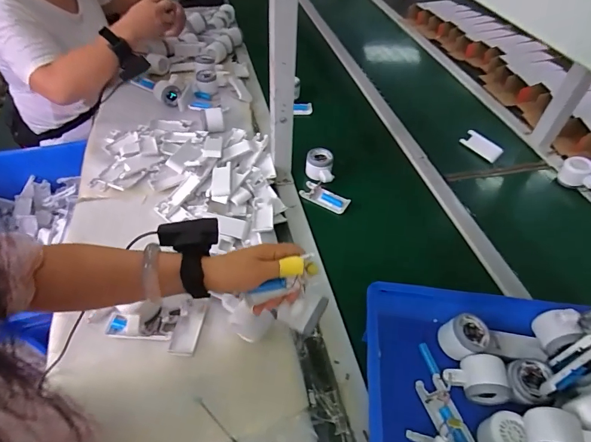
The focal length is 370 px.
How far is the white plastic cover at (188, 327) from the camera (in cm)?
57.3
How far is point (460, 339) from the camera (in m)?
0.541
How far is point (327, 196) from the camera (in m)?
0.794
